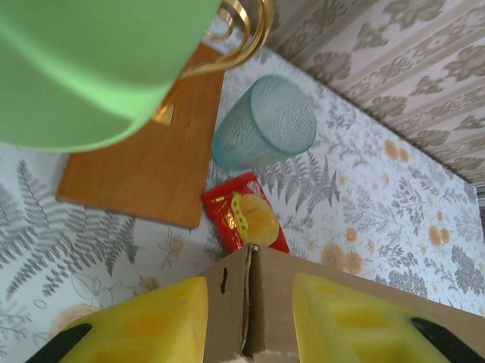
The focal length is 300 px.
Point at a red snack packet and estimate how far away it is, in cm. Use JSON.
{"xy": [238, 207], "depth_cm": 29.5}
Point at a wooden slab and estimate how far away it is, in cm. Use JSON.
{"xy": [150, 175], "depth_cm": 26.5}
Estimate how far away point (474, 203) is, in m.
0.676
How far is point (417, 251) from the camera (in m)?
0.500
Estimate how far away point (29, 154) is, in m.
0.235
